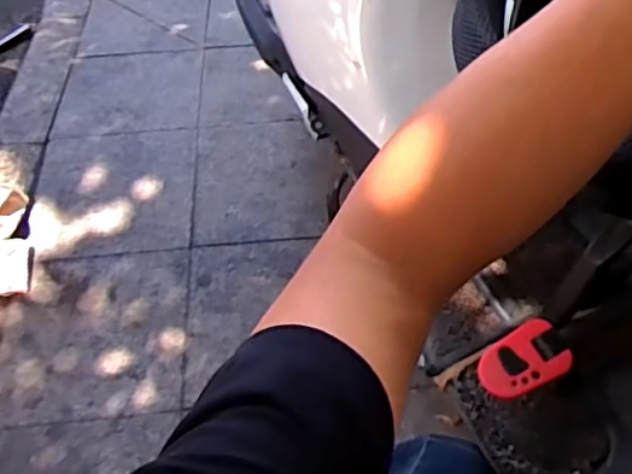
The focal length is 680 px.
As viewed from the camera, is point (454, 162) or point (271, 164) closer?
point (454, 162)

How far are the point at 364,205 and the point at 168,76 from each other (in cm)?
122.5

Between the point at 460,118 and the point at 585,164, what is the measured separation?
60 mm

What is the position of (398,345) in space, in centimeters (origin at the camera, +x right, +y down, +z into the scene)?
(3.9, 5.1, 31.8)

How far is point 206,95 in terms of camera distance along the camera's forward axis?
1.42 m

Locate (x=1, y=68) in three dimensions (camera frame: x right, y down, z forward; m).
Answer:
(-0.670, -0.362, 1.493)

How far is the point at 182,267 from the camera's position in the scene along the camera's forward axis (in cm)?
117.4

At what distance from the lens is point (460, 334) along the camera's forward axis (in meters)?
0.78

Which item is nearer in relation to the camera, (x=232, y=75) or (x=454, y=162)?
(x=454, y=162)

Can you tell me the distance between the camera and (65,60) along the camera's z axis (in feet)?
5.05

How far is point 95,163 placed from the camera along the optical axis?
1.30 m

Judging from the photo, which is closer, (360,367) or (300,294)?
(360,367)

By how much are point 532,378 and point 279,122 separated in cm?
84.7

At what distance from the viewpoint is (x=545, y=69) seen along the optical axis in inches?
10.72

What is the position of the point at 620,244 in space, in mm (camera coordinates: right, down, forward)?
(271, 6, 593)

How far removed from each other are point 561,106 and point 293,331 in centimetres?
14.7

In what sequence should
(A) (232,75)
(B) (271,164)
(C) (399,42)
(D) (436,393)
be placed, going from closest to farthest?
(C) (399,42), (D) (436,393), (B) (271,164), (A) (232,75)

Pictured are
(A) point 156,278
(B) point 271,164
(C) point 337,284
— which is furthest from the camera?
(B) point 271,164

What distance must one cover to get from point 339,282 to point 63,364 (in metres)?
0.87

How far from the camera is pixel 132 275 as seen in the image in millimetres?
1165

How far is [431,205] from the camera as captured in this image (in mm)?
306

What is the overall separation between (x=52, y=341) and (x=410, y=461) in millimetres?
638

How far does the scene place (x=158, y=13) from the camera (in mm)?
1644
